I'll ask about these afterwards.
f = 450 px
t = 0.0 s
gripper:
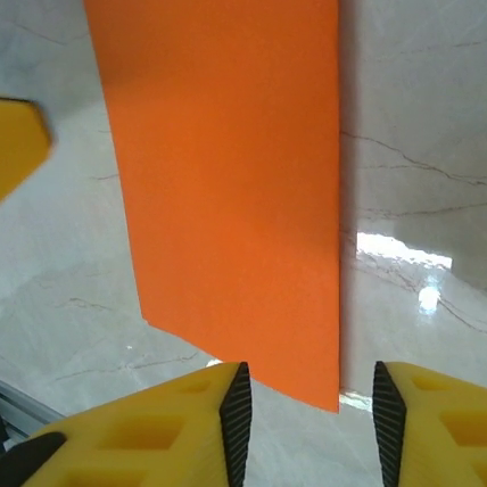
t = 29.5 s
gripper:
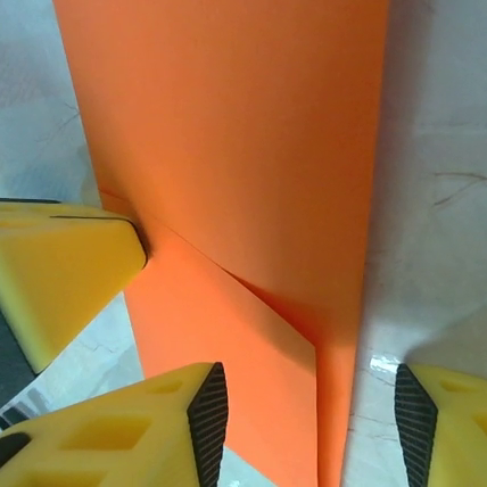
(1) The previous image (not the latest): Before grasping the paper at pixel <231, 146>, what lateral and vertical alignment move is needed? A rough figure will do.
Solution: 23 mm to the left, then 32 mm up
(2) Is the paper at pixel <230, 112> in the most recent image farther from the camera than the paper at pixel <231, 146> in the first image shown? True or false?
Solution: False
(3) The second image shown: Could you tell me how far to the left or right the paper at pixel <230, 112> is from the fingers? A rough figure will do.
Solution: 16 mm to the left
